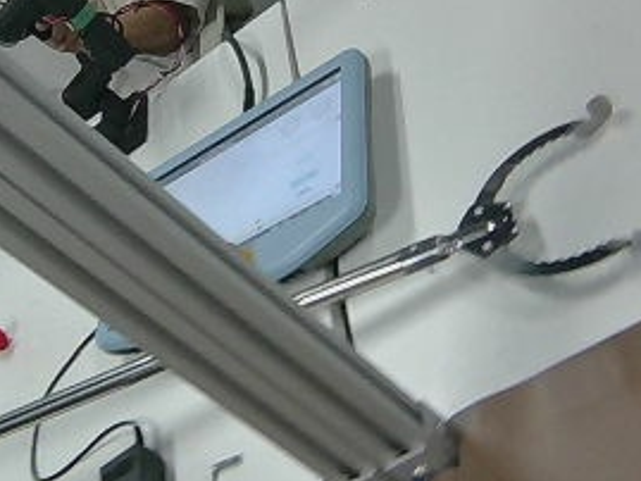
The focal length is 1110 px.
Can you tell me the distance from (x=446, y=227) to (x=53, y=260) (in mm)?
398

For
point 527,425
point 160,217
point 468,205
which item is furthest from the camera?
point 468,205

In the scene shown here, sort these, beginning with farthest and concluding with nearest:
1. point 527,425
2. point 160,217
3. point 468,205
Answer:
point 468,205
point 527,425
point 160,217

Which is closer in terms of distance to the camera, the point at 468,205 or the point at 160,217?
the point at 160,217

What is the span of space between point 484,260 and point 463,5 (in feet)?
0.843

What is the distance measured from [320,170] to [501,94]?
0.151 metres

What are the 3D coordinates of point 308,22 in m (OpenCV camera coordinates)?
(-0.011, -0.209, 1.055)

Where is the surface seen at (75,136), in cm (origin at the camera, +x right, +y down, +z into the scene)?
(-9.8, -4.1, 43.7)

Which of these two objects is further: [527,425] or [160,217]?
[527,425]

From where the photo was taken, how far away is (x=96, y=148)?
0.459m

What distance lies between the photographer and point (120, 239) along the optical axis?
46.8cm

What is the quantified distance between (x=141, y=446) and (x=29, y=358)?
303 mm

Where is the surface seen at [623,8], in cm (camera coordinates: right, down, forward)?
(20.5, -15.9, 77.2)

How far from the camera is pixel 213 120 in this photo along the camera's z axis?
106.5 centimetres

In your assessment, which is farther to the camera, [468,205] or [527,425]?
[468,205]

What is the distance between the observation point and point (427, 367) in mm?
746

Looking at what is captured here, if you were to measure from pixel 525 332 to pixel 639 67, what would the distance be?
0.624 feet

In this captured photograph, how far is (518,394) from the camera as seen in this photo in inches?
23.12

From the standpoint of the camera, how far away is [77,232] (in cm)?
45.2

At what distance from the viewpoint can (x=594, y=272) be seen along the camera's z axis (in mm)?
673

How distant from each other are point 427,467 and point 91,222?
0.246 meters

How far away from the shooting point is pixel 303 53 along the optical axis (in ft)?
3.381

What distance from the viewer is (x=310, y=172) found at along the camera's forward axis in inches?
34.85
